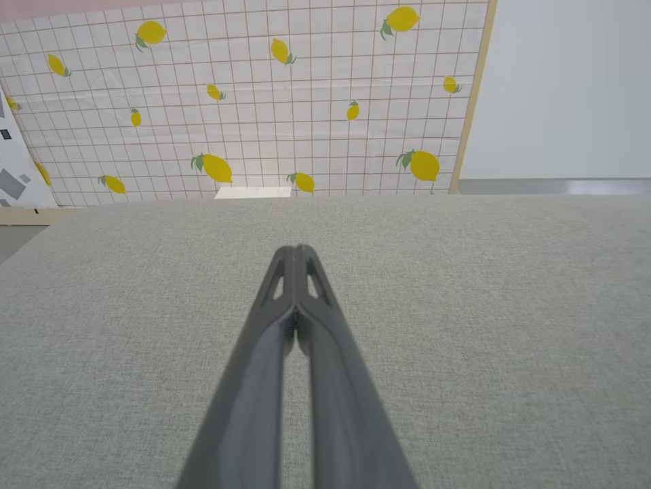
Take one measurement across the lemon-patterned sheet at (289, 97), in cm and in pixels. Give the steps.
True size ≈ 127.1 cm
Edges: (11, 108), (470, 91)
Size in pixels = √((470 - 11)² + (108 - 91)²) = 459 px
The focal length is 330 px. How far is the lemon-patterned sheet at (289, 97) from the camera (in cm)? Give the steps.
Distance = focal length × true size / size in pixels = 330 × 127.1 / 459 = 91.4 cm
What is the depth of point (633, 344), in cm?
22.3
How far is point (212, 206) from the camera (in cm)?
45.3
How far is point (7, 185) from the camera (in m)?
1.119
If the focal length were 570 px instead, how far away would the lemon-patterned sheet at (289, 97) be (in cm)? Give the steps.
Distance = focal length × true size / size in pixels = 570 × 127.1 / 459 = 157.8 cm
